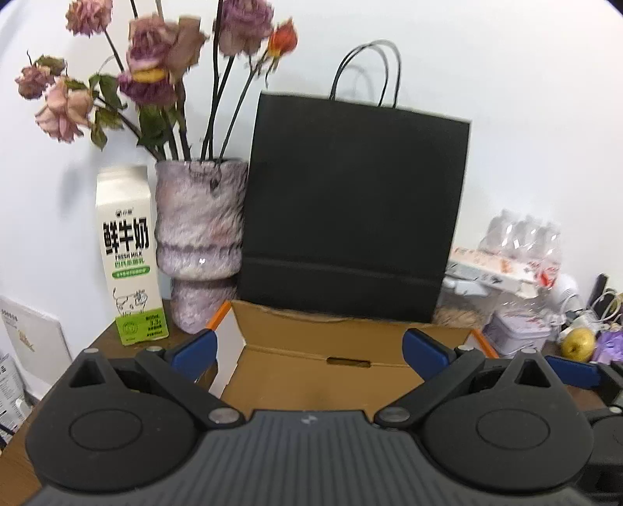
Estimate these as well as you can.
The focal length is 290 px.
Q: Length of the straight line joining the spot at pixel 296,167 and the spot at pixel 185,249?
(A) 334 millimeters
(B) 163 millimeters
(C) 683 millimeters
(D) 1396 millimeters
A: (B)
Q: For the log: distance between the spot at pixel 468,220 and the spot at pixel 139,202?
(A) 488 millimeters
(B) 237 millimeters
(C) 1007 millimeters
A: (A)
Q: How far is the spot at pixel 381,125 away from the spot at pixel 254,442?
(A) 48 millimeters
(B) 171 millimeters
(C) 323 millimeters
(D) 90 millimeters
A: (C)
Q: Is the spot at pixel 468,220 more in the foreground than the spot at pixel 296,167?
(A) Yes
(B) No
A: (B)
